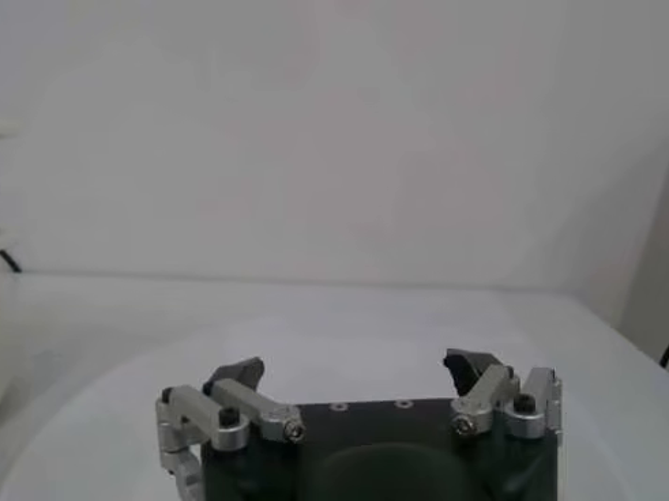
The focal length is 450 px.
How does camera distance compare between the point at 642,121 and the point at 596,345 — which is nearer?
the point at 596,345

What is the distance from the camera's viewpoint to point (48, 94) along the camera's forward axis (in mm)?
538

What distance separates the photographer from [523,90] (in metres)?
0.508

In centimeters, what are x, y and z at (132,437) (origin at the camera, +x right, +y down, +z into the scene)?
(-12.2, 11.3, 26.6)

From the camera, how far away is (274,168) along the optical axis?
551mm

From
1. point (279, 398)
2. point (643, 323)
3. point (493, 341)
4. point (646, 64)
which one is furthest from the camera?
point (643, 323)

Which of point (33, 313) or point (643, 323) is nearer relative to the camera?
point (33, 313)

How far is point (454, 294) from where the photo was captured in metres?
0.564

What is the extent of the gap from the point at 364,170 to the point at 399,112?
78mm

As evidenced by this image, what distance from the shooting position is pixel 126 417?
28.1 cm

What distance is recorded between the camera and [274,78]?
51.9 centimetres

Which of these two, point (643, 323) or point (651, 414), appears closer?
point (651, 414)

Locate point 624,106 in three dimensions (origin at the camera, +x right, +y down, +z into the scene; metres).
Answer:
(0.327, -0.162, 0.507)

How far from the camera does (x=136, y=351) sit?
0.396 m

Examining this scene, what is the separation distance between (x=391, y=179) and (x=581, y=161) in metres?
0.222

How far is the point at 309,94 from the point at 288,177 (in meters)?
0.100

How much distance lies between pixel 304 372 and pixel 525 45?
420mm

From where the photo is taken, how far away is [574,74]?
50.0cm

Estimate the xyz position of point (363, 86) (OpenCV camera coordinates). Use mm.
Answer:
(33, -187, 516)

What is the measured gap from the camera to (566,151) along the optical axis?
0.525m

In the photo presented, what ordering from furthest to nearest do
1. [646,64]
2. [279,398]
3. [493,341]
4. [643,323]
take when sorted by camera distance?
[643,323] > [646,64] > [493,341] > [279,398]

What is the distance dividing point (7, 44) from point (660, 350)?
2.936 feet

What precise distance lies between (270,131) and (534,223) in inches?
13.44
